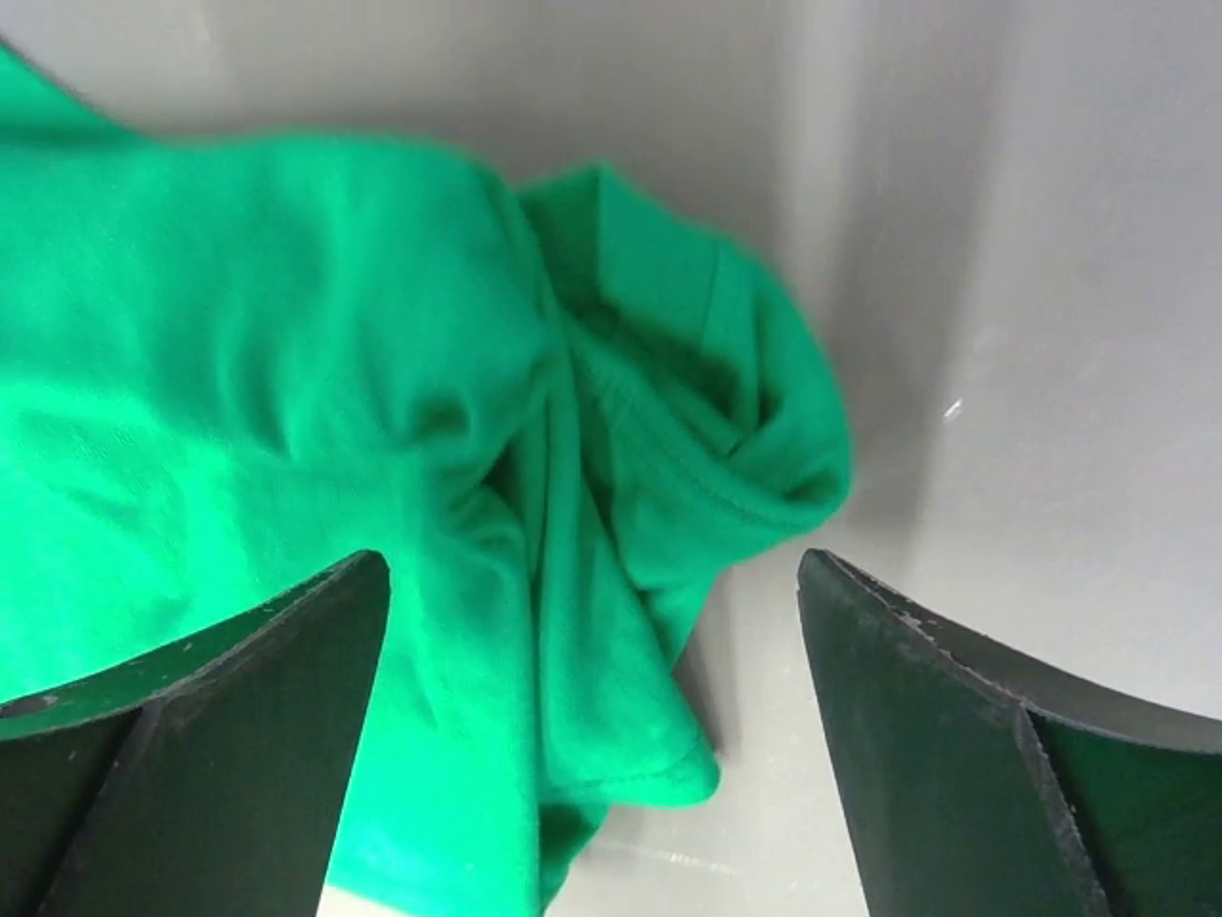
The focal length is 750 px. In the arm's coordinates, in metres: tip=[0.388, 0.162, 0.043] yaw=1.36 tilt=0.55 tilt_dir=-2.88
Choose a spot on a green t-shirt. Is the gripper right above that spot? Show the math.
Green t-shirt: pixel (291, 352)
Spot straight below the gripper: (598, 554)
Error right in the image ~ -0.046 m
Error up in the image ~ 0.045 m
Image right, in the arm's axes = (cos(yaw), sin(yaw)) = (cos(1.36), sin(1.36)) = (0.209, 0.978)
Image up, in the arm's axes = (-sin(yaw), cos(yaw)) = (-0.978, 0.209)
Move = error right * image right + error up * image up = -0.046 * (0.209, 0.978) + 0.045 * (-0.978, 0.209) = (-0.054, -0.036) m
Target = tip + move = (0.388, 0.162) + (-0.054, -0.036) = (0.334, 0.126) m
Distance to move = sqrt((-0.054)**2 + (-0.036)**2) = 0.065 m
Lined up (within 0.02 m)? 0.065 >= 0.02, so no
